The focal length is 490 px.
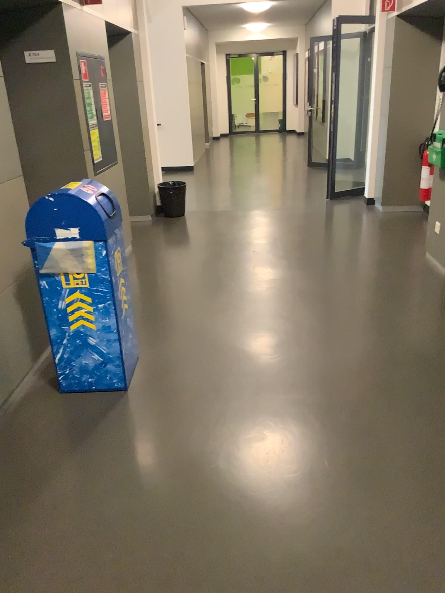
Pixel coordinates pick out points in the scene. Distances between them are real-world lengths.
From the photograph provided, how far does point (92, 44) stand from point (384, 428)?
11.2ft

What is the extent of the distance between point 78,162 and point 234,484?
2.82 m

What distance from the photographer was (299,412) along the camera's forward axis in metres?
2.42

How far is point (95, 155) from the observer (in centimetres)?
410

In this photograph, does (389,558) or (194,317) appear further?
(194,317)

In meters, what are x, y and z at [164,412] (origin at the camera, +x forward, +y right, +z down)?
(2.47, -0.29, 0.61)

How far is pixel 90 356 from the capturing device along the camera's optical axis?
2574 mm

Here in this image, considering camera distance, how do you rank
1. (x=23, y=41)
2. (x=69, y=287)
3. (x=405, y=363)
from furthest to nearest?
(x=23, y=41) → (x=405, y=363) → (x=69, y=287)

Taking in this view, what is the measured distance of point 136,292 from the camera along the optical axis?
399 centimetres

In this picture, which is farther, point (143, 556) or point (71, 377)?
point (71, 377)

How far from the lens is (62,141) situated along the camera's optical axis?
12.3ft

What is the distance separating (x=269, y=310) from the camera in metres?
3.53

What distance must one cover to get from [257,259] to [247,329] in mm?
1400

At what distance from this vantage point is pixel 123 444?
225cm

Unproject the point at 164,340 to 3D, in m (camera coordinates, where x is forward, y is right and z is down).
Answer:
(3.20, -0.37, 0.33)

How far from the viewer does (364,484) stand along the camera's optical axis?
1.96 meters

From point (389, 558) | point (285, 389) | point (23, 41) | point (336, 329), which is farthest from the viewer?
point (23, 41)

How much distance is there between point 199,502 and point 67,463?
0.63m

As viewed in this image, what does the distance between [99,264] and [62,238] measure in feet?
0.75

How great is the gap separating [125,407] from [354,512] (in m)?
1.23

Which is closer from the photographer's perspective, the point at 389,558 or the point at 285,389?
the point at 389,558

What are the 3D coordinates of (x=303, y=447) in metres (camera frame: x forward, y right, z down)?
(2.18, 0.36, 0.70)

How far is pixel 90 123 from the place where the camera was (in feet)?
12.7
